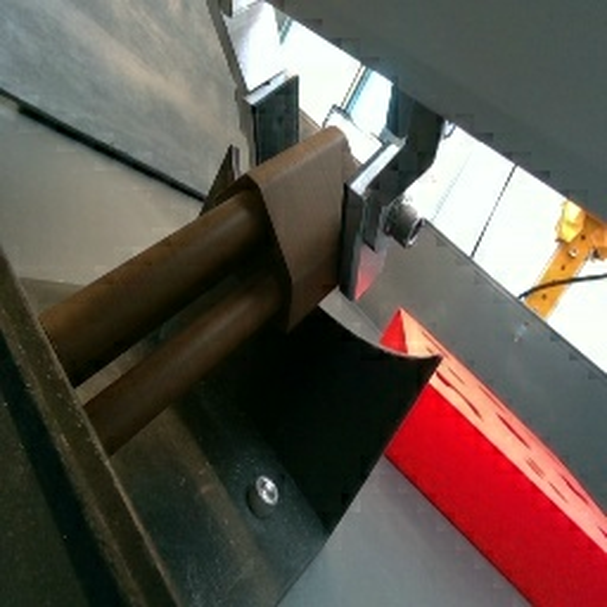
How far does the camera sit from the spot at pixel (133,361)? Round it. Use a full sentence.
In this image, the depth of the spot at pixel (133,361) is roughly 14 cm.

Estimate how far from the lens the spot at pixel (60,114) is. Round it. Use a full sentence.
The range from the camera to the spot at pixel (60,114) is 27 cm.

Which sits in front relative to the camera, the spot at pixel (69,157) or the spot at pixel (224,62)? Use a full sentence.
When the spot at pixel (69,157) and the spot at pixel (224,62) are compared by distance to the camera, the closer is the spot at pixel (69,157).

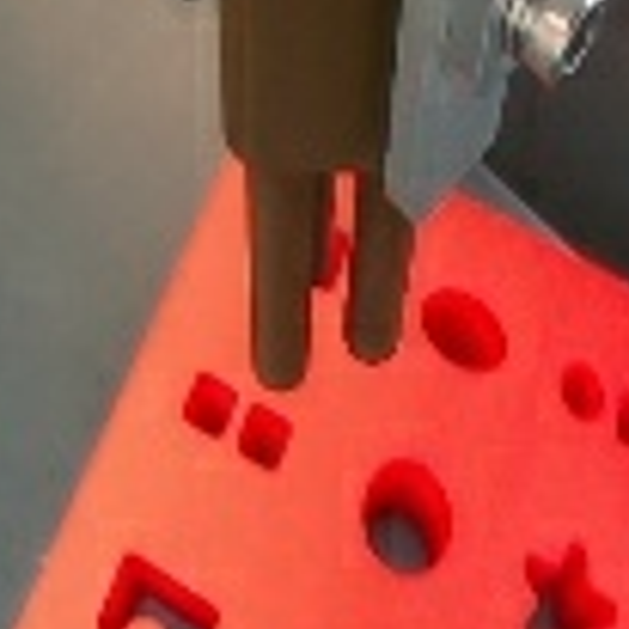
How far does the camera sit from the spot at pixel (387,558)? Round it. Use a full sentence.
In this image, the depth of the spot at pixel (387,558) is roughly 42 cm.

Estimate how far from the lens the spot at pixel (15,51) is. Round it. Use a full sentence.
The range from the camera to the spot at pixel (15,51) is 51 cm.

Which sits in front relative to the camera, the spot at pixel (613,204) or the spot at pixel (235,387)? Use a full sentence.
When the spot at pixel (613,204) and the spot at pixel (235,387) are compared by distance to the camera, the closer is the spot at pixel (235,387).

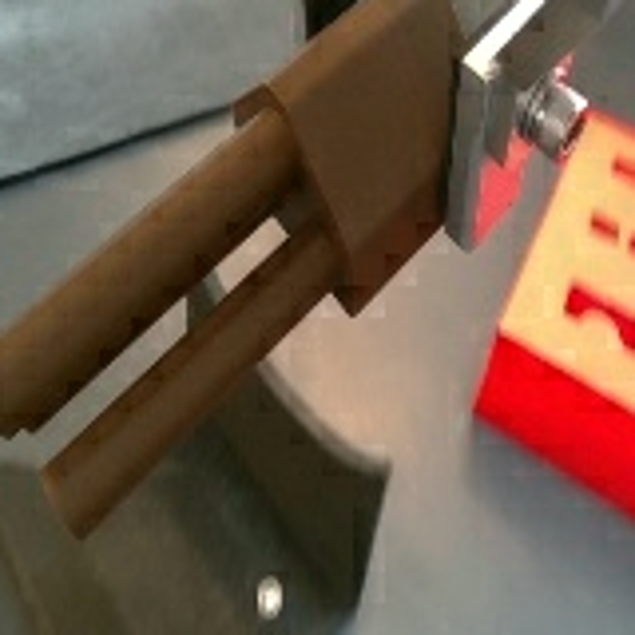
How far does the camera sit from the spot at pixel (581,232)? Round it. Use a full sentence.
In this image, the depth of the spot at pixel (581,232) is roughly 36 cm.

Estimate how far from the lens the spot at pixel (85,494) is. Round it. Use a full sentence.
The range from the camera to the spot at pixel (85,494) is 11 cm.

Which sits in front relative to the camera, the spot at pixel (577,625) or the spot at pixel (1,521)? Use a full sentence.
When the spot at pixel (577,625) and the spot at pixel (1,521) are compared by distance to the camera, the closer is the spot at pixel (1,521).

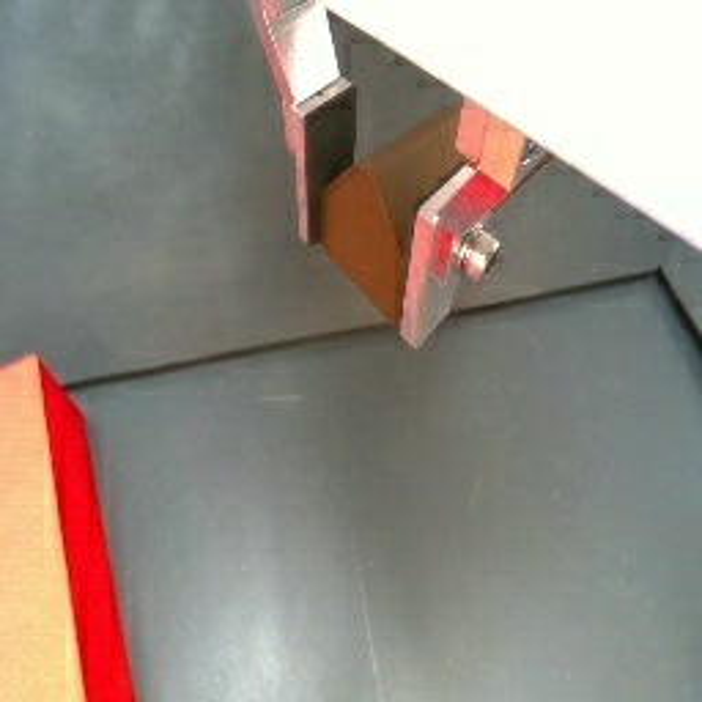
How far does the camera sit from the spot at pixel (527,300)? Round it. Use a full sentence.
In this image, the depth of the spot at pixel (527,300) is roughly 30 cm.

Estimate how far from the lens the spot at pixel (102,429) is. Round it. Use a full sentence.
The range from the camera to the spot at pixel (102,429) is 26 cm.

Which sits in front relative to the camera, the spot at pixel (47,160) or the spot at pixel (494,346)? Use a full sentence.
When the spot at pixel (47,160) and the spot at pixel (494,346) are compared by distance to the camera, the closer is the spot at pixel (47,160).

